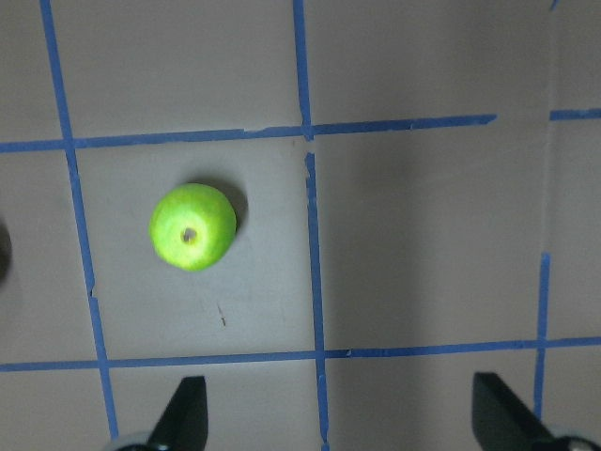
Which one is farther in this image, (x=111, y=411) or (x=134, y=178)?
(x=111, y=411)

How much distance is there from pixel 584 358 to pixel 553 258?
0.117m

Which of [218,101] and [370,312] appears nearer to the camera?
[218,101]

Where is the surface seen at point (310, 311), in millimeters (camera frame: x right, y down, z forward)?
(6, 88, 438)

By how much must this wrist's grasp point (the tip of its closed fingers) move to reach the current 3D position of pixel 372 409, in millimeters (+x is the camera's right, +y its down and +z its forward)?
(60, 138, 301)

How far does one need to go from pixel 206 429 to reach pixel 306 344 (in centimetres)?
30.8

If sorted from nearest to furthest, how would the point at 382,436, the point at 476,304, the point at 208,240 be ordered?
the point at 208,240 → the point at 476,304 → the point at 382,436

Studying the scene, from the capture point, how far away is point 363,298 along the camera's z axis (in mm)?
435

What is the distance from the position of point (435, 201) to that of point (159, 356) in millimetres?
319

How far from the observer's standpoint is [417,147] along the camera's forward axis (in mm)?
403

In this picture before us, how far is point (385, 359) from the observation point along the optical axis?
0.449 metres

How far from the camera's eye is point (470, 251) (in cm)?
42.5

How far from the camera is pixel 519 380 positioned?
0.454 meters

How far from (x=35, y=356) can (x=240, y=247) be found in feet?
0.810

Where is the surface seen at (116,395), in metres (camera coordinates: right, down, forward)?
(-0.199, 0.180, 0.459)

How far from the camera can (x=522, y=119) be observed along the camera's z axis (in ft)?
1.305

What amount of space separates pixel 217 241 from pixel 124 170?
12.2 centimetres

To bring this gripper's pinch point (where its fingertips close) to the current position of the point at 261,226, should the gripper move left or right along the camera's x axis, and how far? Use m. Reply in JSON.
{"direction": "left", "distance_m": 0.054}

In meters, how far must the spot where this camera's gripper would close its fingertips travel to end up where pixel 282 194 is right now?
0.270

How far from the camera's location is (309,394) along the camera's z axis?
1.502 ft

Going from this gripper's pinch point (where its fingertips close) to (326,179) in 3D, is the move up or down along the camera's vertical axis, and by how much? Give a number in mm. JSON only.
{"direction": "up", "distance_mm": 101}

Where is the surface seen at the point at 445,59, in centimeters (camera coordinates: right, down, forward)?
(12.6, -14.7, 38.7)

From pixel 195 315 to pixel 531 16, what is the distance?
0.418 m

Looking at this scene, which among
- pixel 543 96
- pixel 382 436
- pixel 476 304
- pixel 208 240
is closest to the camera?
pixel 208 240

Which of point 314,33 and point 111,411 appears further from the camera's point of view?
point 111,411

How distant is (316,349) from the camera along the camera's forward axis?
1.467ft

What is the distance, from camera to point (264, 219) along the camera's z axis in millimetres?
419
